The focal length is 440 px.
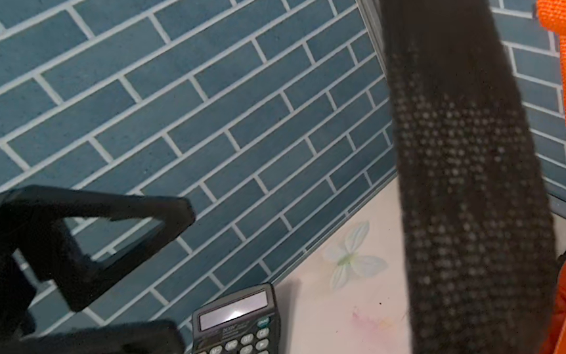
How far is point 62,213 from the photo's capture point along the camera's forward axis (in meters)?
0.220

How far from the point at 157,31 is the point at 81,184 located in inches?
7.25

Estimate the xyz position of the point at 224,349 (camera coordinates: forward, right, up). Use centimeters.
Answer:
(63.1, -6.2, -20.0)

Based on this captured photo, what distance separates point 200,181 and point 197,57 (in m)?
0.157

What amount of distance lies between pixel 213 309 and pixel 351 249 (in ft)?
0.649

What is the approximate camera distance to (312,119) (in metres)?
0.695

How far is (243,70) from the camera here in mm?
626

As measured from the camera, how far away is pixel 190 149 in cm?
63.8

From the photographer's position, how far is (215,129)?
2.102 feet

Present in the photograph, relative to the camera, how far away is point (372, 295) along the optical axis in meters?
0.598

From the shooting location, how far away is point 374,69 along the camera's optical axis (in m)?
0.706

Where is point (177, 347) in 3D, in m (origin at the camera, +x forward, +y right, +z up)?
(0.161, -0.030, -0.049)

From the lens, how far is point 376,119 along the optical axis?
744 millimetres

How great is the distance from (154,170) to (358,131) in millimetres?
304

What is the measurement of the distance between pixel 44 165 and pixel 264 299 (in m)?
0.291

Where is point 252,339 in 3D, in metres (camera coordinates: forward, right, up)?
(0.618, -0.028, -0.188)

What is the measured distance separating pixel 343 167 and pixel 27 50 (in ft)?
1.404

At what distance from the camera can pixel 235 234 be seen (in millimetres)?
710
